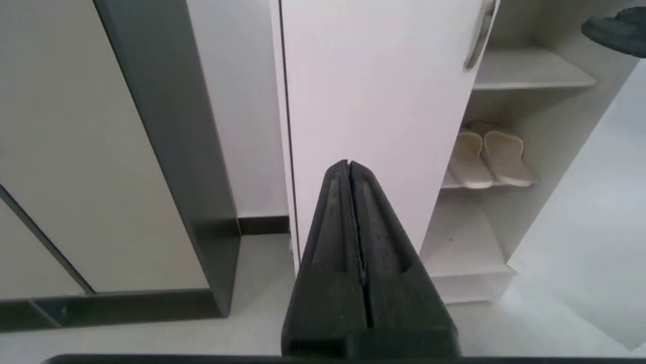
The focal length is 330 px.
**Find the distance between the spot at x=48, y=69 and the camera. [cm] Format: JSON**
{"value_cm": 40.2}

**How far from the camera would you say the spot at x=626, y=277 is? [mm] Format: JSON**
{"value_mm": 604}

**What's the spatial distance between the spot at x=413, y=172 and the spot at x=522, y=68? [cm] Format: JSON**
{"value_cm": 27.9}

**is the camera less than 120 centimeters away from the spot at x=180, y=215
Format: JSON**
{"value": true}

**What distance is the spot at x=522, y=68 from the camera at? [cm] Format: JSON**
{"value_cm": 58.9}

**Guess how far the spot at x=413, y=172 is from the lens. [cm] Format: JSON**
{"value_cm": 56.0}

